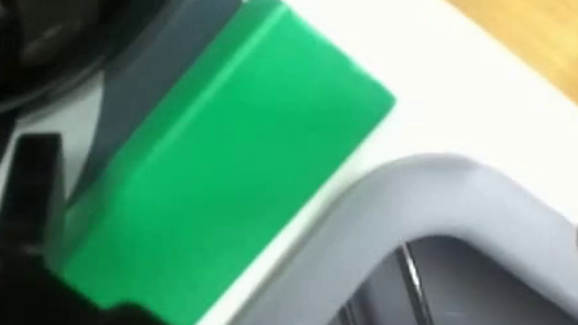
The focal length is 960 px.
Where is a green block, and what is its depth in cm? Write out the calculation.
Pixel: (275, 105)
Edges: (147, 117), (279, 230)
Apparent size = √((279 - 147)² + (230 - 117)²) = 174 px
Physical size ≈ 3.0 cm
Distance = focal length · physical size / apparent size = 960 · 3.0 / 174 = 16.6 cm
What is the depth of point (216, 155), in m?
0.161
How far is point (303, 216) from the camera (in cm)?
18.6
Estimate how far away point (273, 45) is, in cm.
15.8
